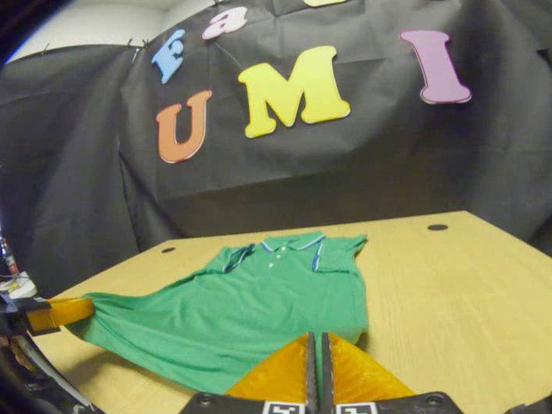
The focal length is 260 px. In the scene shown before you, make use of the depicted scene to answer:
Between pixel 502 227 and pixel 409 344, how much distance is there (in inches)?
24.34

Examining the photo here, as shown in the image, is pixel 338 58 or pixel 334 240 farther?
pixel 338 58

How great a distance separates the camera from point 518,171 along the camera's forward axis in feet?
1.478

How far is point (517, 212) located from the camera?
0.470 meters

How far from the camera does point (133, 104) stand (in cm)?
102.4

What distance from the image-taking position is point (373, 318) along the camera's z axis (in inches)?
10.39

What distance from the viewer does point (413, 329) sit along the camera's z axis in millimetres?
218

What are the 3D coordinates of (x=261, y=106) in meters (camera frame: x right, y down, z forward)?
(-0.060, -0.383, 0.787)

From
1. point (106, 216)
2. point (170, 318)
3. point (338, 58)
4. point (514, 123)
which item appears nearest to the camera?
point (170, 318)

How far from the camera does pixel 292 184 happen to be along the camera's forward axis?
773 millimetres

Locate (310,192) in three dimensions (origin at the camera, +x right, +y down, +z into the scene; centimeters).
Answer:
(10.4, -5.2, 76.1)

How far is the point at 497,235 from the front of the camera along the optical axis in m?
0.377

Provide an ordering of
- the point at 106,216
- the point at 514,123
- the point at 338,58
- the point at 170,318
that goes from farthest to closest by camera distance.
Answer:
the point at 106,216 > the point at 338,58 > the point at 514,123 > the point at 170,318

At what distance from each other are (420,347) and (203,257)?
0.608 meters

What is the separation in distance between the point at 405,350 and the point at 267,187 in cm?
68.0

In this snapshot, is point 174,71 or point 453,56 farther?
point 174,71

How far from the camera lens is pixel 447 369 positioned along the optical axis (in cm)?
14.0

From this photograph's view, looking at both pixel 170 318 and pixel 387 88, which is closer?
pixel 170 318

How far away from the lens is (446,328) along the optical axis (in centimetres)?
19.8

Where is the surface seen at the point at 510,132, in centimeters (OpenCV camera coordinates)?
(64.5, -27.1, 44.8)

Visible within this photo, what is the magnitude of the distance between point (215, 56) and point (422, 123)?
0.864 meters

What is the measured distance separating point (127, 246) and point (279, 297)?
95.9 cm

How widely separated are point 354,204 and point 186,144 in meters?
0.684
